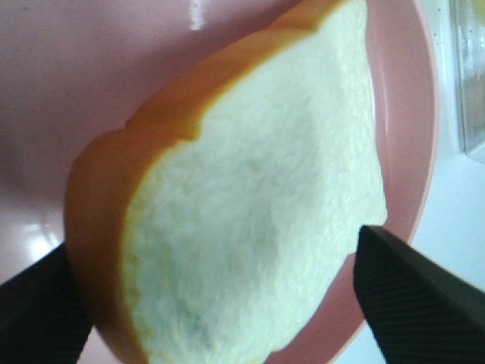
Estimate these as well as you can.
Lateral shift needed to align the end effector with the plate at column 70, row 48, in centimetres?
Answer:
4.8 left
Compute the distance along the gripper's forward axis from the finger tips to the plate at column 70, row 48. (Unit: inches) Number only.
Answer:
1.1
